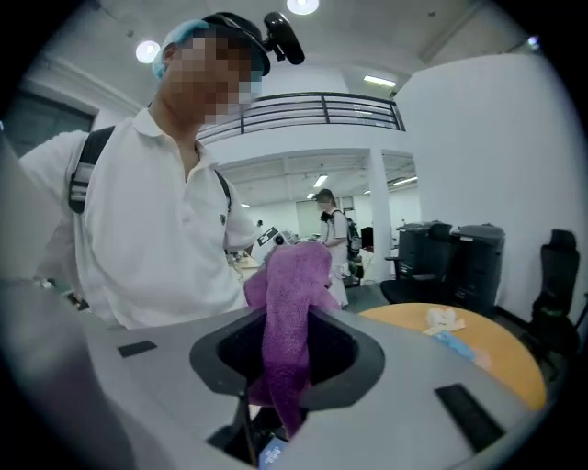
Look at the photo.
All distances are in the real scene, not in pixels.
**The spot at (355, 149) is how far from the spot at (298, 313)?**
~2.651 metres.

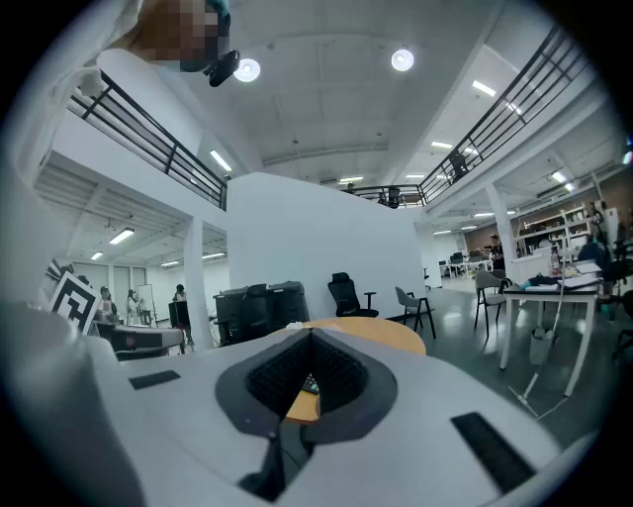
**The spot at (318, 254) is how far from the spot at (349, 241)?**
~0.637 metres.

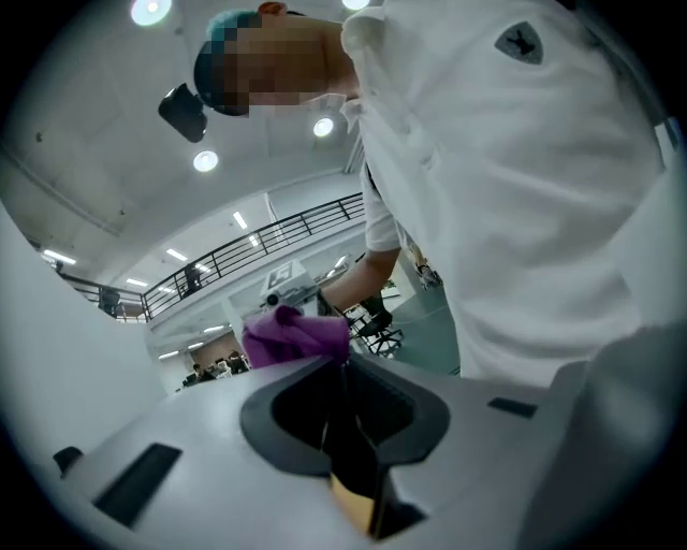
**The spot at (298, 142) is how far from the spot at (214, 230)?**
~4.367 metres.

